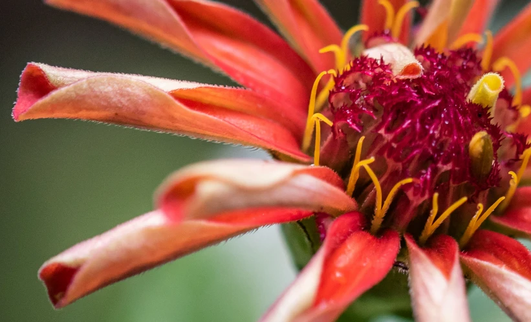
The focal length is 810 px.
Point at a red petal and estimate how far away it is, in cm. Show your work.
Position in the image: (160, 107)
Endpoints: (21, 86), (303, 125)
Span in pixels = √((303 − 21)² + (125 − 86)²) = 285 px
Real span ≈ 1.9 cm
Distance = focal length × real span / span in pixels = 810 × 1.9 / 285 = 5.4 cm
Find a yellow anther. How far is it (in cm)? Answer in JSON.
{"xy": [311, 112], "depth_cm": 6.0}
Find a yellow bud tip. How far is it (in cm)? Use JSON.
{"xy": [486, 90], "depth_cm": 5.7}
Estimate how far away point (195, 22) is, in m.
0.06
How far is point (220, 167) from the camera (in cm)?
4.2
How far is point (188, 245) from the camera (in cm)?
5.0
